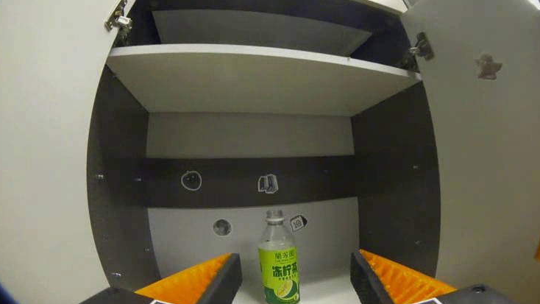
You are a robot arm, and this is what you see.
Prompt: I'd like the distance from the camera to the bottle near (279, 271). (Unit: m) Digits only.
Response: 0.327

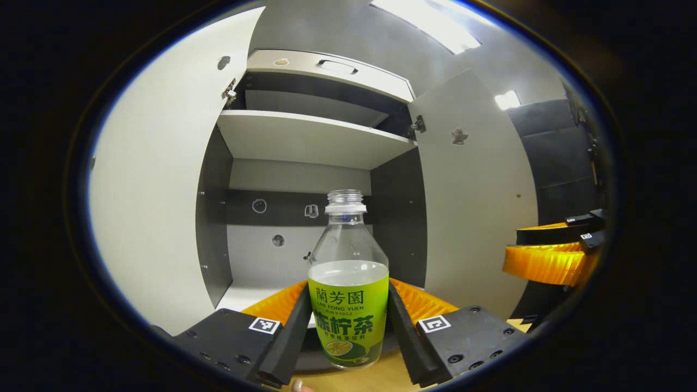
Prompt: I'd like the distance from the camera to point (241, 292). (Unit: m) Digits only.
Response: 0.354

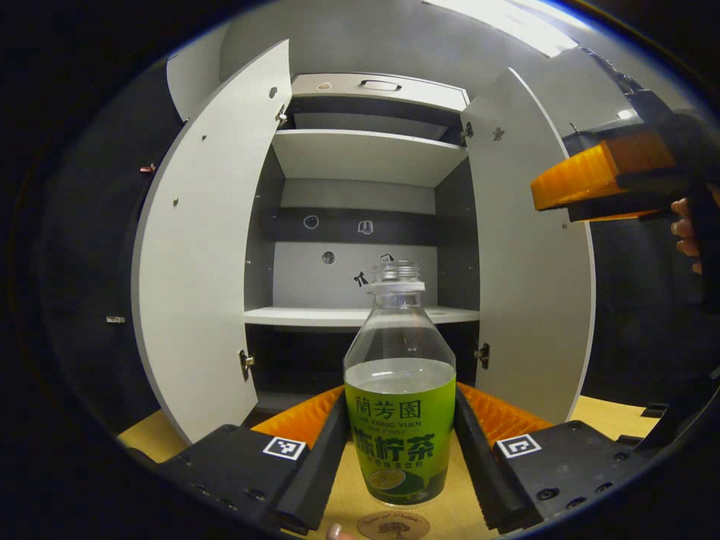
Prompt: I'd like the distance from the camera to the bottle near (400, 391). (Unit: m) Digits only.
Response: 0.093

